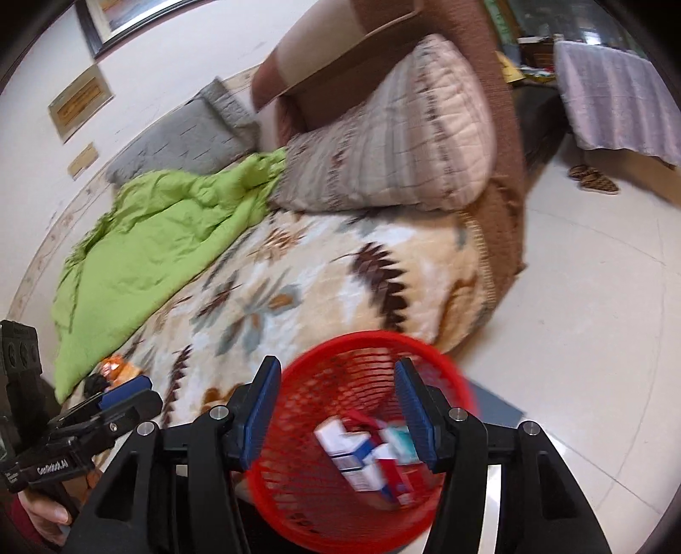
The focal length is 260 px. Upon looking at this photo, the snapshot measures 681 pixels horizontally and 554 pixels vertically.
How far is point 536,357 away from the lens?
0.517m

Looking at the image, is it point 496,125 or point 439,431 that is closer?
point 439,431

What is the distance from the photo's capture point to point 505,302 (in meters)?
0.671

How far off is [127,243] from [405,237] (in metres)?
0.946

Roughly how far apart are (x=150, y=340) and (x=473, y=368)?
32.68 inches

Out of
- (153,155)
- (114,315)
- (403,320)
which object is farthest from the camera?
(153,155)

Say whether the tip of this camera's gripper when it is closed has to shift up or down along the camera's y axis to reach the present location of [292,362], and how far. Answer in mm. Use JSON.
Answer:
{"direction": "down", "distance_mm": 36}

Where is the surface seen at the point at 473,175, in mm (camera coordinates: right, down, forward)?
(189, -163, 296)

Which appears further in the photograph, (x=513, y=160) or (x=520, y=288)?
(x=520, y=288)

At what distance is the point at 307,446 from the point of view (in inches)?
10.40

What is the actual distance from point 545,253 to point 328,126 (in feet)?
2.762

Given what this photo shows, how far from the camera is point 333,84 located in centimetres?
56.6

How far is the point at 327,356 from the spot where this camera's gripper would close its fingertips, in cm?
14.9

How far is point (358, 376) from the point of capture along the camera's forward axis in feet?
0.948

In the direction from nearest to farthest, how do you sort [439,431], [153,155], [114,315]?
[439,431] < [114,315] < [153,155]

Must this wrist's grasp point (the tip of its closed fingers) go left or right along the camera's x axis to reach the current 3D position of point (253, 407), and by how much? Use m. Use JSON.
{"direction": "left", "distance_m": 0.030}

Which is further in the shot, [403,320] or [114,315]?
[114,315]

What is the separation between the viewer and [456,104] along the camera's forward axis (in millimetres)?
262

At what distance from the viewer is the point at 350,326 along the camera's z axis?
306 mm

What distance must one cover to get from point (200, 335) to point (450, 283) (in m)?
0.428

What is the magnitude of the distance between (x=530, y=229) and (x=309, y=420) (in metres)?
1.044

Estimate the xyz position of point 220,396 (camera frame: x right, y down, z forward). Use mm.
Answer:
(-150, 133, 298)

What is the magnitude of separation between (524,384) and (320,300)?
54.6 cm

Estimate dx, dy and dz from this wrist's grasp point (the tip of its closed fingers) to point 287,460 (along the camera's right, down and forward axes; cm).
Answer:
(-5.3, 14.2, 10.9)

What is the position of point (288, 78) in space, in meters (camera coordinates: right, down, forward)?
(-0.152, -0.693, 0.618)

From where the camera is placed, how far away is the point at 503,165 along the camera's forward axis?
350 mm

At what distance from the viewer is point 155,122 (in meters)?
0.716
